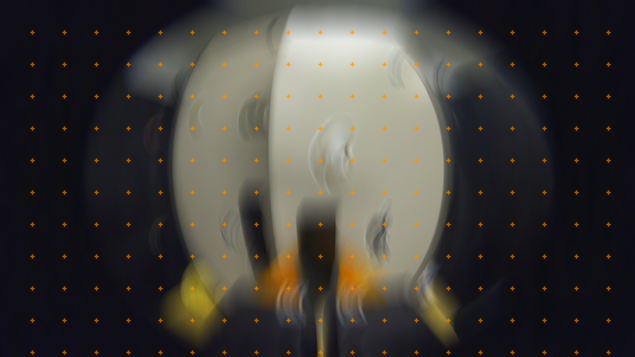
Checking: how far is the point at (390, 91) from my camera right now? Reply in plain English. Looks like 13.5 centimetres.
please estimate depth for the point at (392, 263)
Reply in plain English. About 16.3 centimetres from the camera.
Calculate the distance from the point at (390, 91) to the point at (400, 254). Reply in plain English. ~22.0 centimetres
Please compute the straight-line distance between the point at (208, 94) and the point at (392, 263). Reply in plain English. Roughly 38.4 centimetres in a straight line.
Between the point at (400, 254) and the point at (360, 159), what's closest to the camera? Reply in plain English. It's the point at (360, 159).
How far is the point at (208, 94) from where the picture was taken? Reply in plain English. It's roughly 17.0 centimetres from the lens.
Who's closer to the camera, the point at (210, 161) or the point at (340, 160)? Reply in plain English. That would be the point at (340, 160).
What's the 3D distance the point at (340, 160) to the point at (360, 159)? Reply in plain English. My estimate is 1.9 centimetres.
